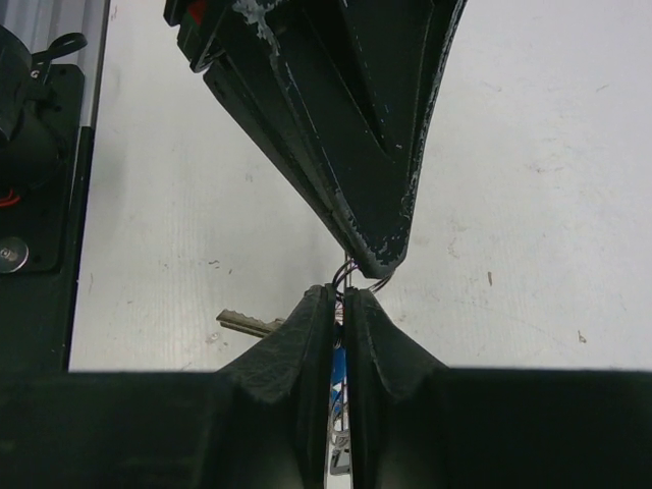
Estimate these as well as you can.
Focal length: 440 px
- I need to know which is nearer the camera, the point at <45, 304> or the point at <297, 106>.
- The point at <297, 106>
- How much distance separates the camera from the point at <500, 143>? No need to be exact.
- 43 cm
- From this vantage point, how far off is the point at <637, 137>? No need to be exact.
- 44 cm
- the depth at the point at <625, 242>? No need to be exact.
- 40 cm
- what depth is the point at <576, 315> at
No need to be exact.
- 38 cm
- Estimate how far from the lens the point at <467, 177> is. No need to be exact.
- 41 cm
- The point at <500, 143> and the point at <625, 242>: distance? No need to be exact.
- 15 cm
